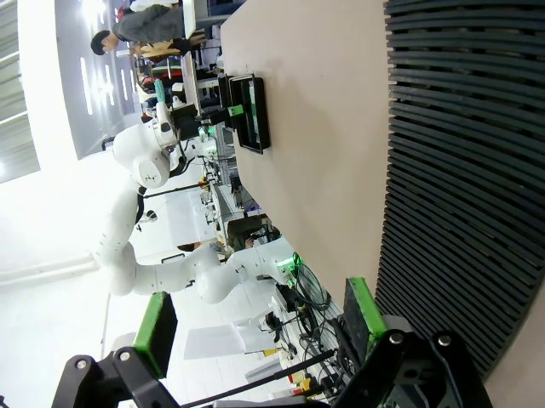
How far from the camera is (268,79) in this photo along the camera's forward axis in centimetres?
62.2

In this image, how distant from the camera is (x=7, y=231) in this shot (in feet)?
11.18

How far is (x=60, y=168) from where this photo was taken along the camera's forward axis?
137.40 inches

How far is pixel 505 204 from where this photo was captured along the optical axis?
169 millimetres

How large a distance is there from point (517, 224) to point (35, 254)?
5.27 meters

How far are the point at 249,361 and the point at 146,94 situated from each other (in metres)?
3.49

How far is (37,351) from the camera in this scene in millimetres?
2740

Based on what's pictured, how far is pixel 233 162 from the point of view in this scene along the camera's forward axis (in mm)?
2753

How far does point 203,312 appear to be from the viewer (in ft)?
11.69

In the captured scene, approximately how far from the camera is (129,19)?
2.08 meters

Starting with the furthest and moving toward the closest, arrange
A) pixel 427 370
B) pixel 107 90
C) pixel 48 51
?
pixel 107 90 → pixel 48 51 → pixel 427 370

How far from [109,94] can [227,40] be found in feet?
19.83

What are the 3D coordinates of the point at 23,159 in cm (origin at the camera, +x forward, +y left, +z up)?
(322.8, 348.0, 72.5)

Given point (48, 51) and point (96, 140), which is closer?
point (48, 51)

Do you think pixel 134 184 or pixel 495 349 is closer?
pixel 495 349

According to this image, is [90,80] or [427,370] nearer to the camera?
[427,370]

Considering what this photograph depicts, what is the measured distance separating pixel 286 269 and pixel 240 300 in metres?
2.77

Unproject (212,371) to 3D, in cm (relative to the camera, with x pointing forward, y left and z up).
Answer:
(285.5, 63.4, -166.5)

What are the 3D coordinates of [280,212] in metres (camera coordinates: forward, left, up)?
(0.759, -0.017, -0.002)

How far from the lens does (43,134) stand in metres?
3.22

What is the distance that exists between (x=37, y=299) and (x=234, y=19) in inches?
187.19

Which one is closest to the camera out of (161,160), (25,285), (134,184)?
(161,160)

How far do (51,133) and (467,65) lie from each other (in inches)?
176.90
